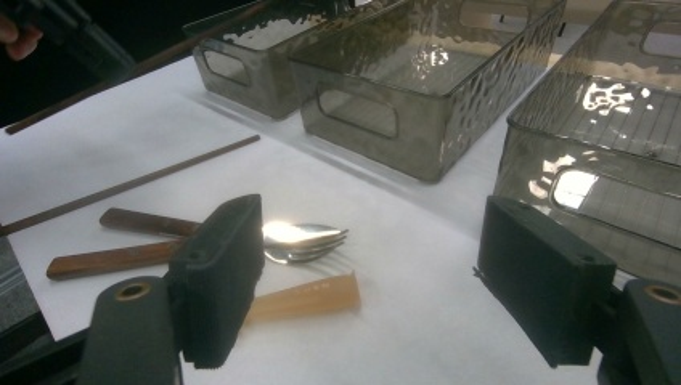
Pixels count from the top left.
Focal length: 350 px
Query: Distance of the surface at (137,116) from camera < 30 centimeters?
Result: No
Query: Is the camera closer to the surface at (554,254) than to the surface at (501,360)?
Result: Yes
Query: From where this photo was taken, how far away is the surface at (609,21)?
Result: Looking through the camera, the surface at (609,21) is about 33.3 centimeters away.
